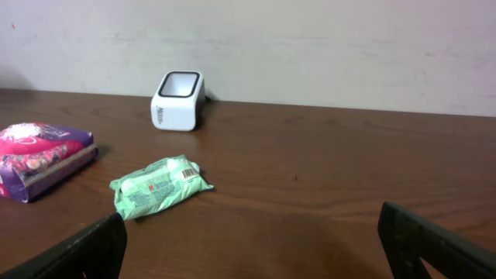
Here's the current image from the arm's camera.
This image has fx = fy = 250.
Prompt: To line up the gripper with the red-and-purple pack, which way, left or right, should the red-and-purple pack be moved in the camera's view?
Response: right

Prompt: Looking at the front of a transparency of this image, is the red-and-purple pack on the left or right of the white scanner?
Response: left

